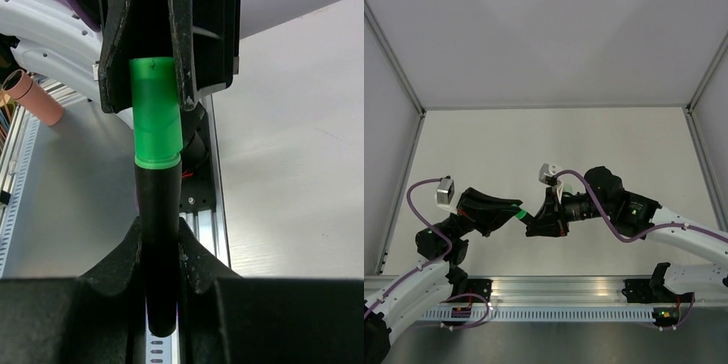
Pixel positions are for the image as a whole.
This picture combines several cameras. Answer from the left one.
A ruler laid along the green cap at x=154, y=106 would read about 3.2 centimeters.
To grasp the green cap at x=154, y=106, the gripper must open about 1.4 centimeters.
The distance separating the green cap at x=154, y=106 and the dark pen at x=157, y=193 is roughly 2.8 centimeters.
